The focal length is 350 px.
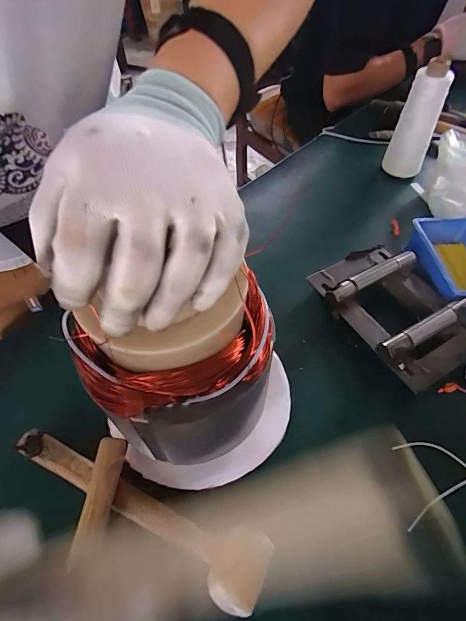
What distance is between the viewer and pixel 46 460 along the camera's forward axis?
1.100ft

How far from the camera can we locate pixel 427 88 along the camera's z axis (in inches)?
21.69

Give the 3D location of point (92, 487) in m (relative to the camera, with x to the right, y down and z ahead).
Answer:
(-0.125, 0.159, 0.303)

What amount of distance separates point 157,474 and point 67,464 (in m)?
0.087

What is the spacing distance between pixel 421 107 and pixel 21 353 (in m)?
0.718

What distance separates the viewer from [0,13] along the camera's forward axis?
7.05 inches

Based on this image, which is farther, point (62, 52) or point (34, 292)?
point (34, 292)

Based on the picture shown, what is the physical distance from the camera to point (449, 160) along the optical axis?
0.558 m

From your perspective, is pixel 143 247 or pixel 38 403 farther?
pixel 38 403

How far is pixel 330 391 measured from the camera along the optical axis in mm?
412

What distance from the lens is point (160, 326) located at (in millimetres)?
178

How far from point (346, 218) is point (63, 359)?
0.610 metres

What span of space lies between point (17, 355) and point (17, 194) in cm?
29.7

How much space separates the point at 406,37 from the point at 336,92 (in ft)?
0.601

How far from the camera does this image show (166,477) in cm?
33.6

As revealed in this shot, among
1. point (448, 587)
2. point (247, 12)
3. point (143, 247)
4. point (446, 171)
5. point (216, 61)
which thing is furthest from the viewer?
point (446, 171)

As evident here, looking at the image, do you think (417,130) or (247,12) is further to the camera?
(417,130)

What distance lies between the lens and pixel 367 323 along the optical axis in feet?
1.389

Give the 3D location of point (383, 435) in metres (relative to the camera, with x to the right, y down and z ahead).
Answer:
(0.073, 0.061, 0.162)

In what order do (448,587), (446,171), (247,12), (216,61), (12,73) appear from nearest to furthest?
(12,73)
(216,61)
(247,12)
(448,587)
(446,171)

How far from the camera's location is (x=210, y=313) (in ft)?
0.694

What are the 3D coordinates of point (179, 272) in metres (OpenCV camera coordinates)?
(-0.024, -0.017, 0.163)

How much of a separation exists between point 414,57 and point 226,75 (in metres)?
0.843
